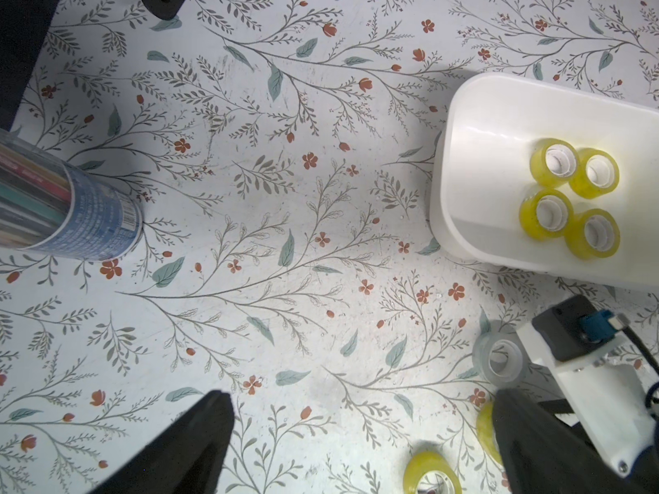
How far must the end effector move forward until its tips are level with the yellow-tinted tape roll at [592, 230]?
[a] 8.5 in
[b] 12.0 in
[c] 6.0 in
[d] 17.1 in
a

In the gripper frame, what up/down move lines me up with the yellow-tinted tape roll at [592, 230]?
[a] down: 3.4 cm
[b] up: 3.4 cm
a

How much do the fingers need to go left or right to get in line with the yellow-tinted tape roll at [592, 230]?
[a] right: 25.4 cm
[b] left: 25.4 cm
a

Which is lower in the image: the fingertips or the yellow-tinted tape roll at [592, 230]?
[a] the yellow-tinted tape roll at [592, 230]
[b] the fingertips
b

